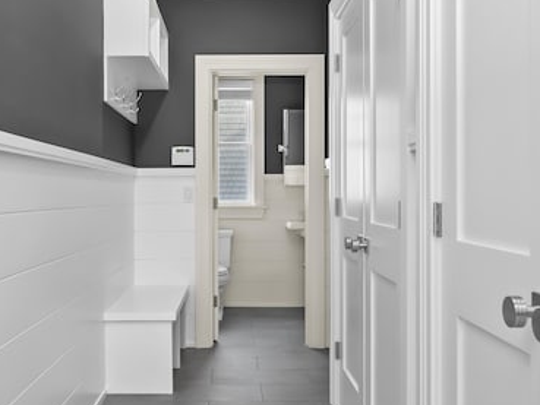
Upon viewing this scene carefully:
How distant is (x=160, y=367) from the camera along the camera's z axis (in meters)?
3.36

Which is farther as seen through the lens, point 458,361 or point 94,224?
point 94,224

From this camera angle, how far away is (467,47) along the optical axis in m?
1.51

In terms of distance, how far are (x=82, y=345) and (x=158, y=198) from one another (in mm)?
1683

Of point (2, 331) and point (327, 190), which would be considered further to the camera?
point (327, 190)

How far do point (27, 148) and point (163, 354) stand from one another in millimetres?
1791

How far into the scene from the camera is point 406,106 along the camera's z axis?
1891mm

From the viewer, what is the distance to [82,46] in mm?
2923

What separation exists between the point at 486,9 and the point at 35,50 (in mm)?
1552

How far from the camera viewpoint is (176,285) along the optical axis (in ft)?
14.0

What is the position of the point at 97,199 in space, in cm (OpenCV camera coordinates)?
(-88, -1, 308)

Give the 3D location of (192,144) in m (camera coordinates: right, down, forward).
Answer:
(-0.56, -0.42, 4.42)

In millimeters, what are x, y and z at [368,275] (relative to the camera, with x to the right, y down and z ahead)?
(390, 294, 2545)

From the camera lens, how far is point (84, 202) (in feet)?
9.15

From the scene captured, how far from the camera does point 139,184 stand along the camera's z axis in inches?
169

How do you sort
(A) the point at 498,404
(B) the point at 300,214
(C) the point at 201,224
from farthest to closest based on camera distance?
(B) the point at 300,214, (C) the point at 201,224, (A) the point at 498,404

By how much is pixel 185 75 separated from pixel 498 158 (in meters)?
3.35

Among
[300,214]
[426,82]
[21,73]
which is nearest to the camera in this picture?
[426,82]

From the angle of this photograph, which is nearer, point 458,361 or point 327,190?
point 458,361

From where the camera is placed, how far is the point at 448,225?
5.38ft

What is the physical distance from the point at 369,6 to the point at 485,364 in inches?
60.2

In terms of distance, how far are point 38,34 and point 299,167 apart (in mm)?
3860

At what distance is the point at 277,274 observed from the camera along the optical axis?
591 cm
